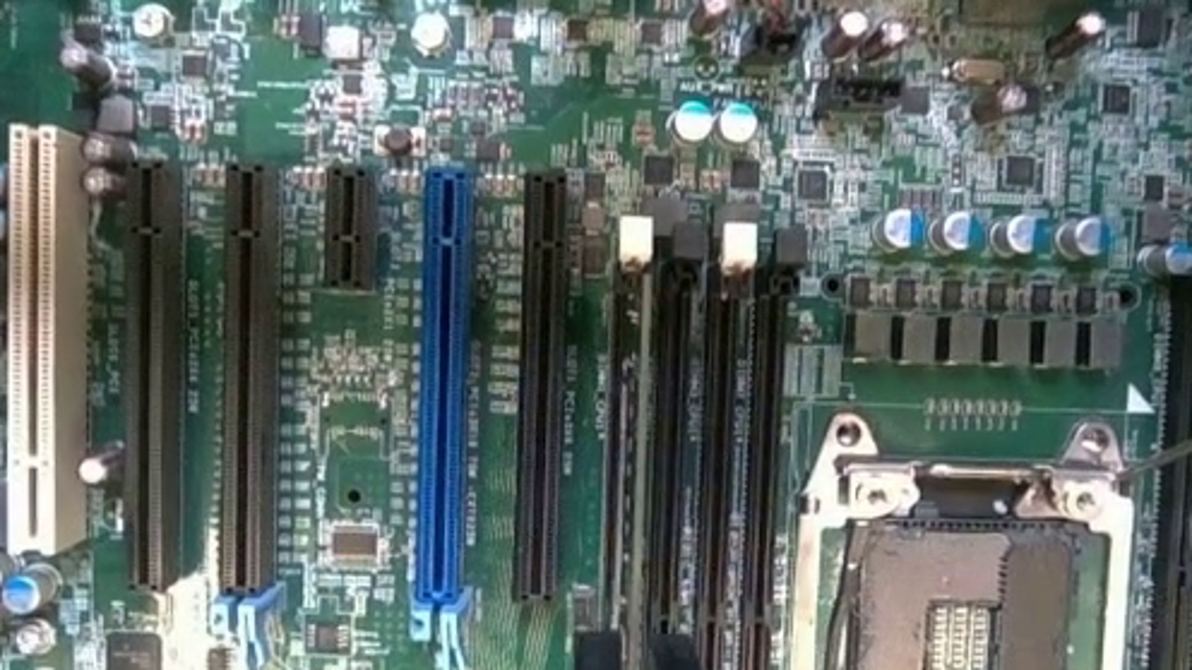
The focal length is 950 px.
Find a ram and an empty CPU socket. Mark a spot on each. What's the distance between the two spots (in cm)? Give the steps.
Ram: at (638, 517), depth ≈ 20.2 cm
Empty CPU socket: at (960, 618), depth ≈ 20.9 cm
Gap in the image plane ≈ 7.6 cm
Depth gap = 20.9 - 20.2 = 0.7 cm
Total distance = sqrt(gap in the image plane^2 + depth gap^2) = sqrt(7.6^2 + 0.7^2) = 7.6 cm
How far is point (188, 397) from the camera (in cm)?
20.3
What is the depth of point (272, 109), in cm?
20.1
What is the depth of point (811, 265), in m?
0.21
